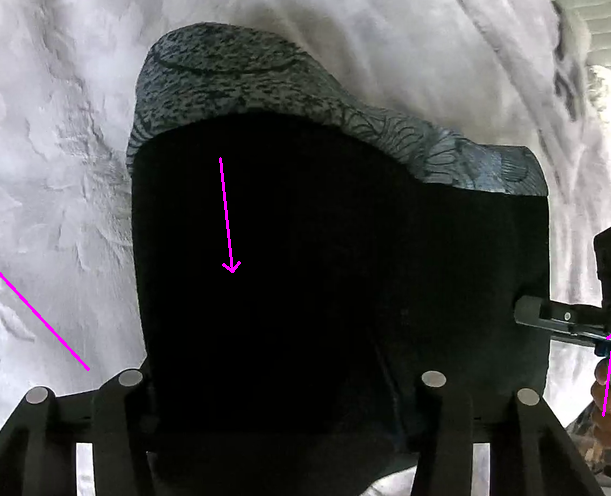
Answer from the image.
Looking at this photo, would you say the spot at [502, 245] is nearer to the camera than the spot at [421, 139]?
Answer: No
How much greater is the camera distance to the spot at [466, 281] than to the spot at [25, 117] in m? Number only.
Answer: 0.060
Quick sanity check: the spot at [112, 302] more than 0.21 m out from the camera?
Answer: No
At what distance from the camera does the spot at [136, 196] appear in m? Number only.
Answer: 0.103
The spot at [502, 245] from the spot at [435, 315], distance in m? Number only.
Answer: 0.069
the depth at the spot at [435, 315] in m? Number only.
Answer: 0.162
